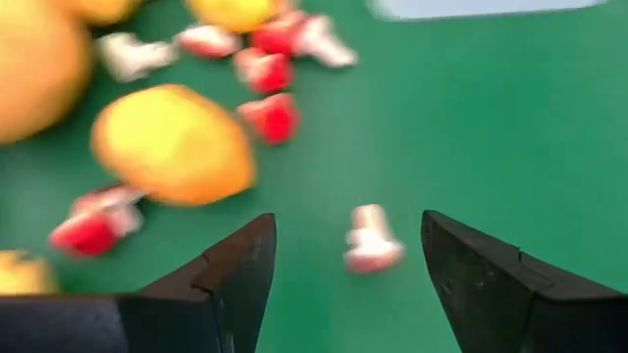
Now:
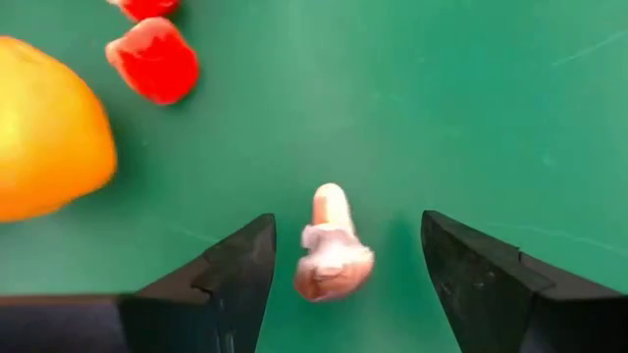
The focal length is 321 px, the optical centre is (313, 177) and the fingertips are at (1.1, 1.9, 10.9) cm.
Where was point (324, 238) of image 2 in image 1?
[364, 238]
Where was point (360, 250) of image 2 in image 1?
[392, 245]
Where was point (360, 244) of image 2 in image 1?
[394, 241]
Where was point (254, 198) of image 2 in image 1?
[326, 211]
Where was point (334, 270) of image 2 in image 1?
[372, 257]
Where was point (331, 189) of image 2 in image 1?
[371, 207]
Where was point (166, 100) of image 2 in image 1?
[276, 142]
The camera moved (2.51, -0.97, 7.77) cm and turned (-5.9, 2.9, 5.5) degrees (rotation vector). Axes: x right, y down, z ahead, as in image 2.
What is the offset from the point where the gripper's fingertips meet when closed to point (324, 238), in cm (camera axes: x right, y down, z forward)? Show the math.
Match in image 1: (364, 238)
Lens distortion: small
With the camera's turn undone = (364, 238) rotated by (5.9, -2.9, -5.5) degrees = (351, 200)
Parallax in y = 200 - 238 = -38 px
Pixels from centre = 200 - 177 = 23 px
Depth = (focal length * move down - pixels from centre * move ahead) / parallax = (321 * (-0.97) - 23 * 7.77) / (-38) = (-311.37 - 178.71) / (-38) = -490.08 / (-38) = 12.9 cm
Right of the camera = (x - centre x) * depth / focal length = (324 - 313) * 12.9 / 321 = 0.4 cm
Down from the camera = (y - centre y) * depth / focal length = (238 - 177) * 12.9 / 321 = 2.5 cm
From the fingertips = (right, down, depth) - fingertips = (0.4, 2.5, 12.9) - (1.1, 1.9, 10.9) = (-0.7, 0.6, 2.0) cm
Between the fingers? no
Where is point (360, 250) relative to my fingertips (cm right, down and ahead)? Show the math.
Match in image 1: (392, 245)
Lens distortion: small
With the camera's turn undone = (392, 245) rotated by (5.9, -2.9, -5.5) degrees = (378, 204)
Parallax in y = 204 - 250 = -46 px
Pixels from centre = 204 - 177 = 27 px
Depth = (focal length * move down - pixels from centre * move ahead) / parallax = (321 * (-0.97) - 27 * 7.77) / (-46) = (-311.37 - 209.79) / (-46) = -521.16 / (-46) = 11.3 cm
Right of the camera = (x - centre x) * depth / focal length = (360 - 313) * 11.3 / 321 = 1.7 cm
Down from the camera = (y - centre y) * depth / focal length = (250 - 177) * 11.3 / 321 = 2.6 cm
From the fingertips = (right, down, depth) - fingertips = (1.7, 2.6, 11.3) - (1.1, 1.9, 10.9) = (0.6, 0.7, 0.4) cm
Between the fingers? yes
